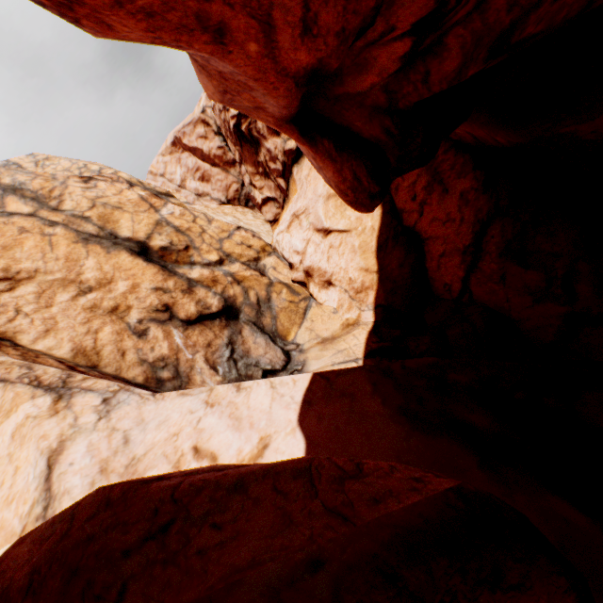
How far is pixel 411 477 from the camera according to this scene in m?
1.74

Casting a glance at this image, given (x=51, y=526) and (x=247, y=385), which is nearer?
(x=51, y=526)

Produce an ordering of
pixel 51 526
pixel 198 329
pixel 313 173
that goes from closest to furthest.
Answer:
1. pixel 51 526
2. pixel 198 329
3. pixel 313 173

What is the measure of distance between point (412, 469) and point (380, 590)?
3.39 ft

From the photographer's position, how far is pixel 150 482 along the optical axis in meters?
1.71

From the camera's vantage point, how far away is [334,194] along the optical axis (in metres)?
16.6

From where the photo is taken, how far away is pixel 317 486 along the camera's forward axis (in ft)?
5.40

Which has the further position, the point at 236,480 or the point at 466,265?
the point at 466,265

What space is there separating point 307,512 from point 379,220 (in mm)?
15700

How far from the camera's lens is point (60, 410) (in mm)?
7586

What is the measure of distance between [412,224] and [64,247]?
16.0m

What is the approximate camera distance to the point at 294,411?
558 centimetres

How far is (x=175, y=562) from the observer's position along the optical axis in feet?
4.05

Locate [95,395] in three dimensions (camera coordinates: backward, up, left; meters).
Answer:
(-8.25, -2.57, 5.63)

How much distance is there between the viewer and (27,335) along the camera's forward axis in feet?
35.2

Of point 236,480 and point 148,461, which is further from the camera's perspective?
point 148,461

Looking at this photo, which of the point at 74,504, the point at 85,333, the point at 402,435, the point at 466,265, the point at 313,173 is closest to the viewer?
the point at 74,504

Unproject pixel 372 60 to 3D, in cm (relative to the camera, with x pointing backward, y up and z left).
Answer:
(-391, 312, -92)

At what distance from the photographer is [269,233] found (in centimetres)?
2758

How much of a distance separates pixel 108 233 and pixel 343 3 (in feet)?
51.1

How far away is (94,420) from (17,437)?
5.15 ft

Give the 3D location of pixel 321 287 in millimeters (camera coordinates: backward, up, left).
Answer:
(-17047, 772, -1145)

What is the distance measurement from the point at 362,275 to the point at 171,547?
14939 millimetres
